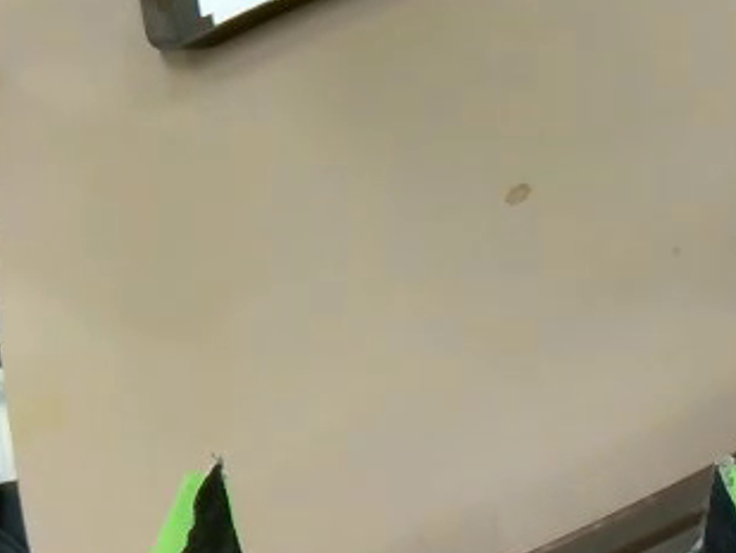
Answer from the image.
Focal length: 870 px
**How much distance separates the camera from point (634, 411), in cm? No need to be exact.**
Looks like 37 cm.

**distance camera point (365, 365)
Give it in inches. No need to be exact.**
Looks like 17 in.

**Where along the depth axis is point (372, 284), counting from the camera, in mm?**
It's roughly 444 mm from the lens.

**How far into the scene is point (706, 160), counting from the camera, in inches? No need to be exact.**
The camera is 16 in from point (706, 160).

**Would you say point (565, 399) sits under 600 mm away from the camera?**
Yes.

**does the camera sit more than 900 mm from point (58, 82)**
No.

